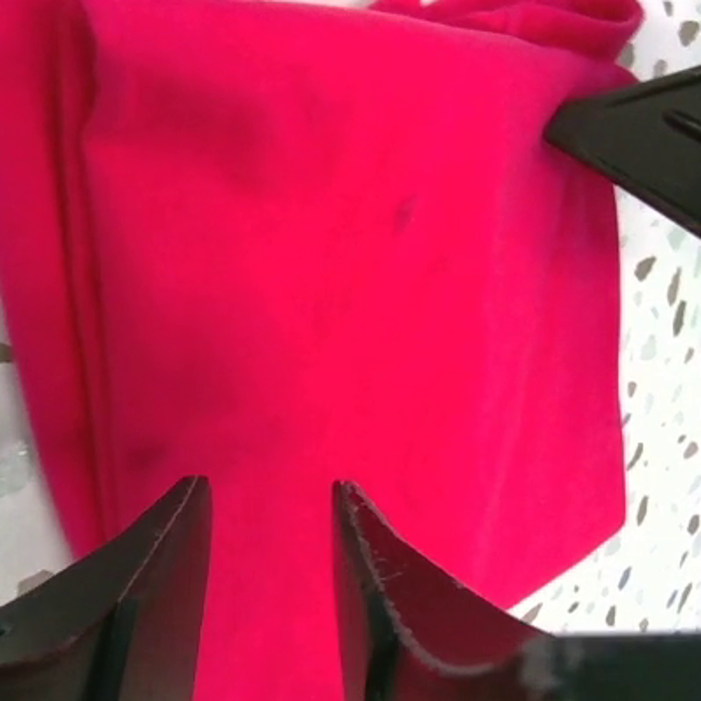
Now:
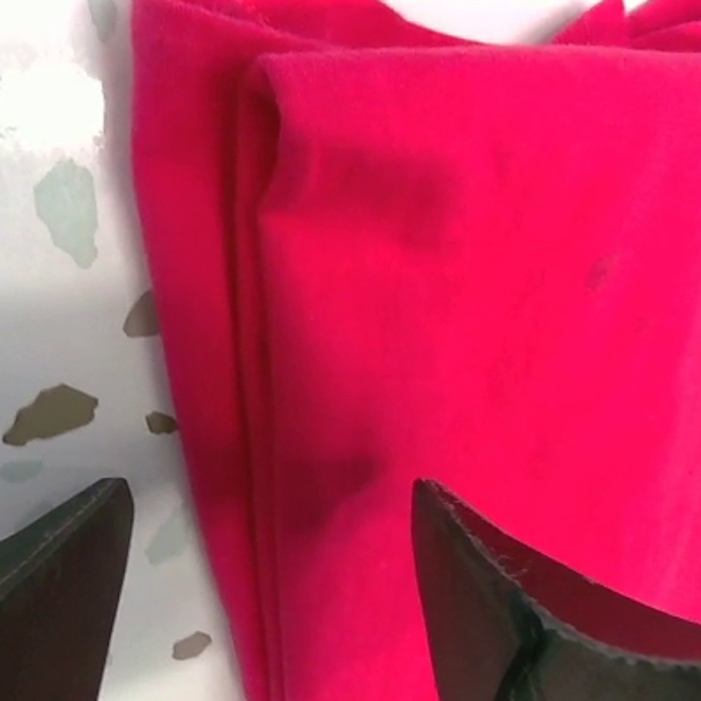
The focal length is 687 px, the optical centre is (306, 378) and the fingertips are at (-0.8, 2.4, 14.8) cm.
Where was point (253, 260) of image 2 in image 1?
[79, 184]
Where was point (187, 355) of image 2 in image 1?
[21, 285]
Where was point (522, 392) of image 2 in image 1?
[342, 326]
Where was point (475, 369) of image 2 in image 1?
[296, 301]
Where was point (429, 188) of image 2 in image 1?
[243, 125]
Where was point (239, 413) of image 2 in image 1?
[75, 344]
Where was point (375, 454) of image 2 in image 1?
[206, 378]
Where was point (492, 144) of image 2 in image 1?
[297, 86]
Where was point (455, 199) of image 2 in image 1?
[269, 137]
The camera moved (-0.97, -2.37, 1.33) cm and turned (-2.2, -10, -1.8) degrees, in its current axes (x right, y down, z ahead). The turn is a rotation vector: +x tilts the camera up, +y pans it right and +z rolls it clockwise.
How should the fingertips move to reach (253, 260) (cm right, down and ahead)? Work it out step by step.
Match in image 1: (79, 184)
Lens distortion: small
With the camera's turn undone = (79, 184) rotated by (2.2, 10, 1.8) degrees = (210, 159)
Disparity in y = 159 - 260 = -101 px
Pixels from centre = 159 - 378 = -219 px
Depth = (focal length × move down - pixels from centre × move ahead) / disparity = (687 × (-2.37) - (-219) × 1.33) / (-101) = (-1628.19 - (-291.27)) / (-101) = -1336.92 / (-101) = 13.2 cm
Right of the camera = (x - centre x) × depth / focal length = (253 - 306) × 13.2 / 687 = -1.0 cm
Down from the camera = (y - centre y) × depth / focal length = (260 - 378) × 13.2 / 687 = -2.3 cm
From the fingertips = (right, down, depth) - fingertips = (-1.0, -2.3, 13.2) - (-0.8, 2.4, 14.8) = (-0.2, -4.7, -1.6) cm
Is that point where the fingertips would close? no
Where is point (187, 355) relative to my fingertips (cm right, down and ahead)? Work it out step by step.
Match in image 1: (21, 285)
Lens distortion: small
With the camera's turn undone = (21, 285) rotated by (2.2, 10, 1.8) degrees = (155, 257)
Disparity in y = 257 - 355 = -98 px
Pixels from centre = 257 - 378 = -121 px
Depth = (focal length × move down - pixels from centre × move ahead) / disparity = (687 × (-2.37) - (-121) × 1.33) / (-98) = (-1628.19 - (-160.93)) / (-98) = -1467.26 / (-98) = 15.0 cm
Right of the camera = (x - centre x) × depth / focal length = (187 - 306) × 15.0 / 687 = -2.6 cm
Down from the camera = (y - centre y) × depth / focal length = (355 - 378) × 15.0 / 687 = -0.5 cm
From the fingertips = (right, down, depth) - fingertips = (-2.6, -0.5, 15.0) - (-0.8, 2.4, 14.8) = (-1.8, -2.9, 0.2) cm
Is that point where the fingertips would close? no
